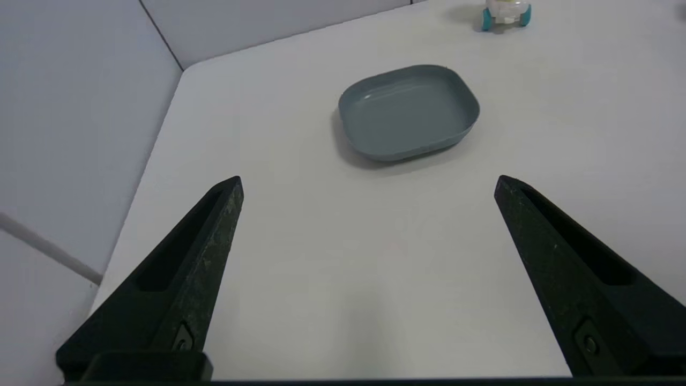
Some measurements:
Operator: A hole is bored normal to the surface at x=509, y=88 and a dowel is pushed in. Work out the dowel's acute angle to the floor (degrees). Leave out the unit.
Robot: 90
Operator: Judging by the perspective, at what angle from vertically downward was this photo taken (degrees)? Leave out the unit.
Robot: 43
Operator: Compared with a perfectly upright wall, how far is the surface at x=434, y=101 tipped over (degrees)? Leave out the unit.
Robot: 87
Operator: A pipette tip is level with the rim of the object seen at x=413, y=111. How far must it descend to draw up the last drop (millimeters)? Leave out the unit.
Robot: 17
